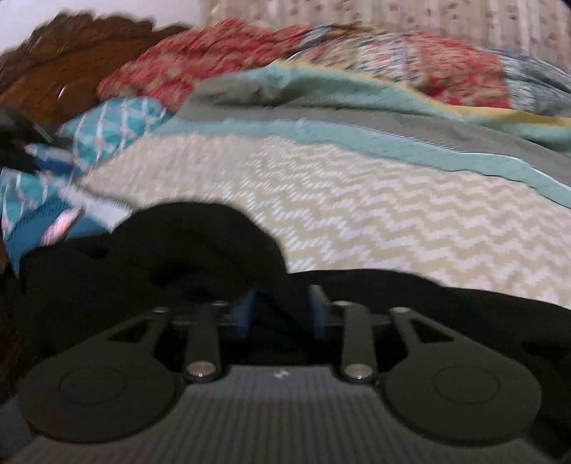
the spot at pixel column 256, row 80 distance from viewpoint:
67.4cm
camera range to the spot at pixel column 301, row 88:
60.1cm
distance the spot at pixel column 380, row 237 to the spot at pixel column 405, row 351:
20.7cm
